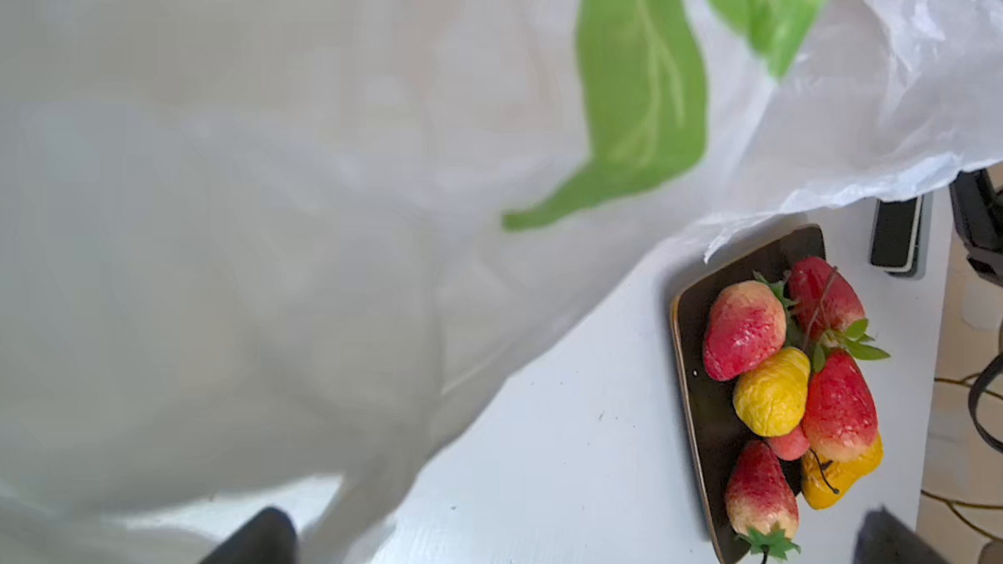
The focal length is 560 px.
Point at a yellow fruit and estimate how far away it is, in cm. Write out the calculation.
Location: (771, 389)
Endpoints: (741, 419), (809, 375)
Apparent size = sqrt((809 - 741)^2 + (419 - 375)^2) = 81 px
Physical size ≈ 5.8 cm
Distance from the camera = focal length * physical size / apparent size = 560 * 5.8 / 81 = 40.1 cm
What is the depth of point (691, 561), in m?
0.413
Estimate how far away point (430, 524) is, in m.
0.290
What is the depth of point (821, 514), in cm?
52.8
